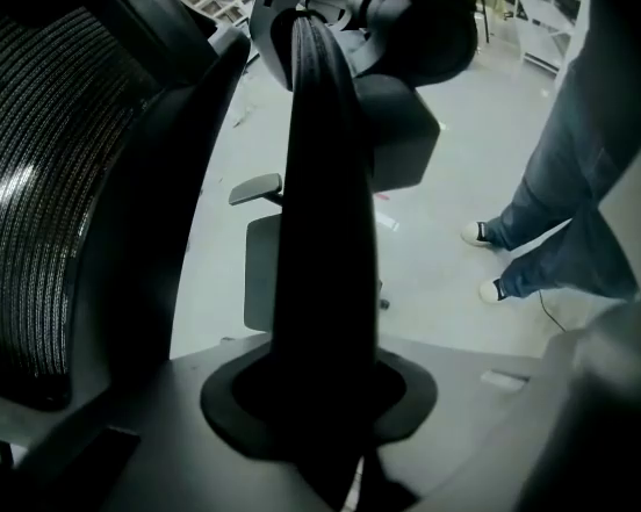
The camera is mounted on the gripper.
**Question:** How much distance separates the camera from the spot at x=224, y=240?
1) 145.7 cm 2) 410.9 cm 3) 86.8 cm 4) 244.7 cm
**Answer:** 1)

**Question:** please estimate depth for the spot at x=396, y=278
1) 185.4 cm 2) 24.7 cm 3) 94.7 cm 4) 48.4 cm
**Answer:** 3)

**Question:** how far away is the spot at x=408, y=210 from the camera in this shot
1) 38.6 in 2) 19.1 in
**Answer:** 1)

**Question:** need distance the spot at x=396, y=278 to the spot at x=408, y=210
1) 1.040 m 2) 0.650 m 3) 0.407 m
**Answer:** 3)

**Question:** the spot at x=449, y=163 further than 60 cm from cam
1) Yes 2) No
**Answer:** 1)

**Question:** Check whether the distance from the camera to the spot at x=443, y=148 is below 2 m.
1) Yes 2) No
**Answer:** 1)

